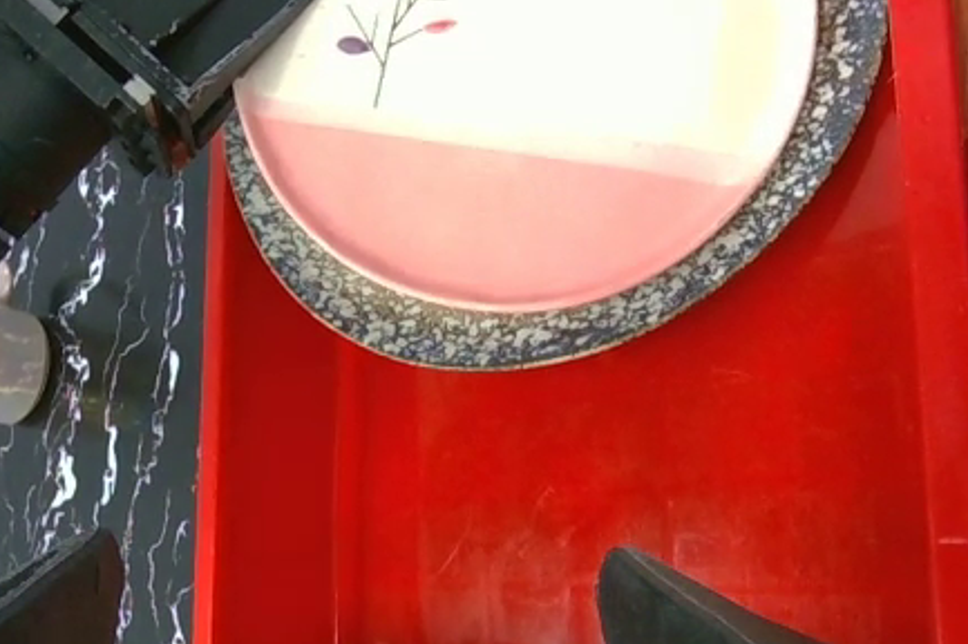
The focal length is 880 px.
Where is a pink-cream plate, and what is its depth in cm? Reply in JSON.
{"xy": [526, 103], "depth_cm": 31.8}
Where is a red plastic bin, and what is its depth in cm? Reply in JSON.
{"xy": [407, 524], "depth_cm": 41.1}
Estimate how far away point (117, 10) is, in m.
0.310
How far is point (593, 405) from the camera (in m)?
0.358
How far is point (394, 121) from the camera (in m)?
0.324
